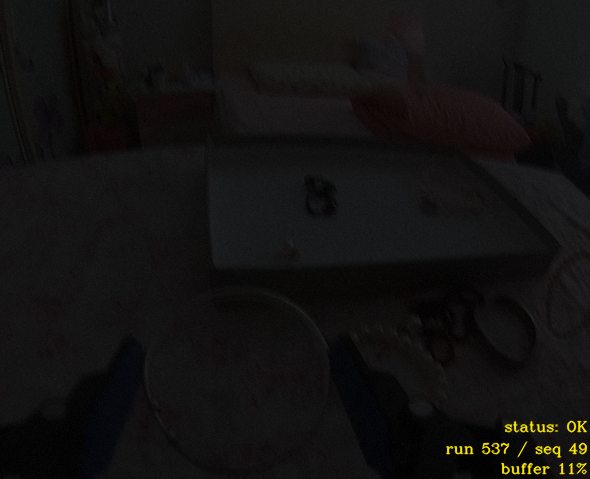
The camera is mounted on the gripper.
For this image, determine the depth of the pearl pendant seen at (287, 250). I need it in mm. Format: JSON {"value_mm": 255}
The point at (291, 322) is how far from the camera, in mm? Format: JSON {"value_mm": 205}
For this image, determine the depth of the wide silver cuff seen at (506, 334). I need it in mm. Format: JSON {"value_mm": 215}
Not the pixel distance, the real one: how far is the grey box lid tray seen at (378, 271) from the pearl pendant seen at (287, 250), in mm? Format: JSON {"value_mm": 75}
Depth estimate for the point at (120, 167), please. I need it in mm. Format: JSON {"value_mm": 345}
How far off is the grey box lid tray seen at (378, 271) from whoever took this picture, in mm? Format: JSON {"value_mm": 210}
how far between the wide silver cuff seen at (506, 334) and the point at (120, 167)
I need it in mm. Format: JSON {"value_mm": 413}
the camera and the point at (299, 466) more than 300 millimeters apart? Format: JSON {"value": false}
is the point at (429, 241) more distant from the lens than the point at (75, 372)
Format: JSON {"value": true}
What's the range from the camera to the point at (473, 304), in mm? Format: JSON {"value_mm": 233}
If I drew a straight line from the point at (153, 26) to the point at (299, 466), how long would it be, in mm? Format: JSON {"value_mm": 2260}
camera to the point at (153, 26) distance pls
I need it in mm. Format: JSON {"value_mm": 1666}
